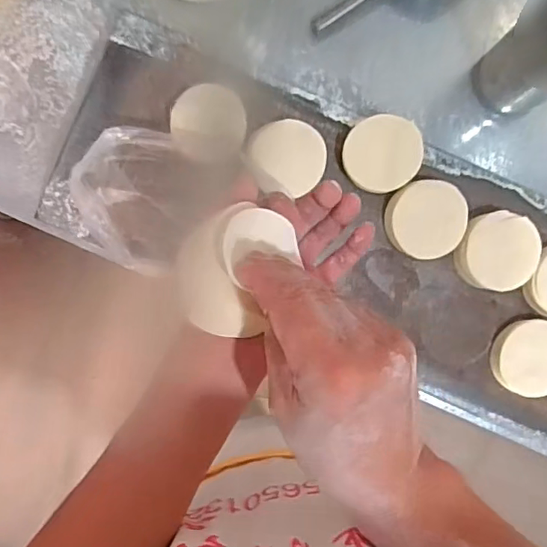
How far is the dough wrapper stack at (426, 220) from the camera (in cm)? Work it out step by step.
Edge pixels: (383, 219), (468, 218)
Physical size ≈ 9.9 cm
Apparent size = √((468 − 383)² + (219 − 218)²) = 85 px
Focal length ≈ 530 px
Depth = focal length × physical size ÷ apparent size = 530 × 9.9 ÷ 85 = 61.7 cm
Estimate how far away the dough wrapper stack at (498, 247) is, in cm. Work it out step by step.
Edge pixels: (455, 252), (541, 251)
Physical size ≈ 10.1 cm
Apparent size = √((541 − 455)² + (252 − 251)²) = 86 px
Depth = focal length × physical size ÷ apparent size = 530 × 10.1 ÷ 86 = 62.2 cm
